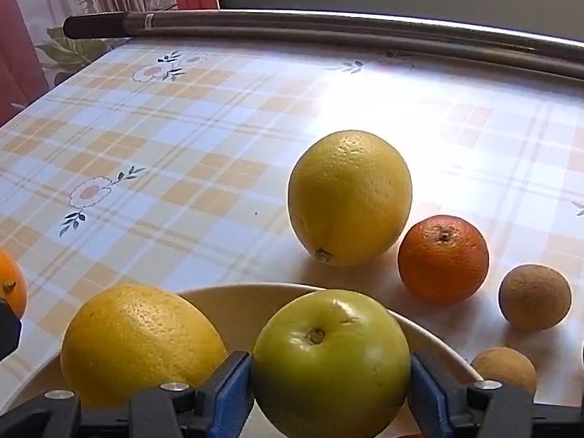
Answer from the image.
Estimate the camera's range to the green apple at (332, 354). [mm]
roughly 122 millimetres

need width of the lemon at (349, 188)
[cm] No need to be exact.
roughly 5 centimetres

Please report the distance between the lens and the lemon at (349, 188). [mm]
roughly 210 millimetres

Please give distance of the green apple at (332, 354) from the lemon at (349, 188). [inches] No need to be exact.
roughly 4 inches

